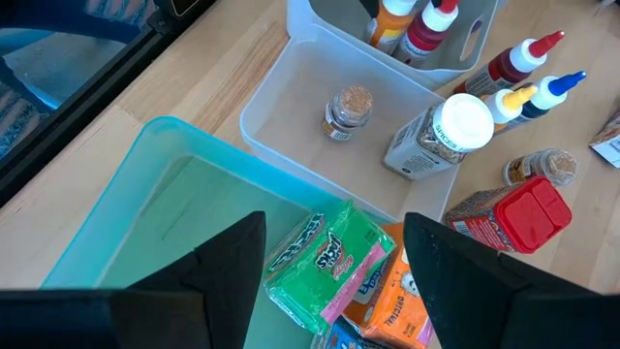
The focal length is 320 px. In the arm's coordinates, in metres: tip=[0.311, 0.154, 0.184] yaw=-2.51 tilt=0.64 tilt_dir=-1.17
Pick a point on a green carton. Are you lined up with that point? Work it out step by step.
Green carton: pixel (325, 257)
Where the gripper would land if lowered vertically: (297, 241)
Offset right in the image ≈ 0.012 m
Offset up in the image ≈ -0.010 m
Image right, in the arm's axes = (cos(yaw), sin(yaw)) = (cos(-2.51), sin(-2.51)) = (-0.807, -0.590)
Image up, in the arm's axes = (-sin(yaw), cos(yaw)) = (0.590, -0.807)
Move = offset right × image right + offset up × image up = 0.012 × (-0.807, -0.590) + (-0.010) × (0.590, -0.807) = (-0.016, 0.001) m
Goal = tip + move = (0.311, 0.154) + (-0.016, 0.001) = (0.295, 0.155) m
Length of the move = √((-0.016)² + 0.001²) = 0.016 m
Lined up (within 0.02 m)? 0.016 < 0.02, so yes
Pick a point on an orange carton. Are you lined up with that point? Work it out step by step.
Orange carton: pixel (393, 297)
Where the gripper would land if lowered vertically: (297, 241)
Offset right in the image ≈ 0.052 m
Offset up in the image ≈ -0.032 m
Image right, in the arm's axes = (cos(yaw), sin(yaw)) = (cos(-2.51), sin(-2.51)) = (-0.807, -0.590)
Image up, in the arm's axes = (-sin(yaw), cos(yaw)) = (0.590, -0.807)
Move = offset right × image right + offset up × image up = 0.052 × (-0.807, -0.590) + (-0.032) × (0.590, -0.807) = (-0.061, -0.005) m
Goal = tip + move = (0.311, 0.154) + (-0.061, -0.005) = (0.250, 0.149) m
Length of the move = √((-0.061)² + (-0.005)²) = 0.061 m
Lined up (within 0.02 m)? 0.061 ≥ 0.02, so no
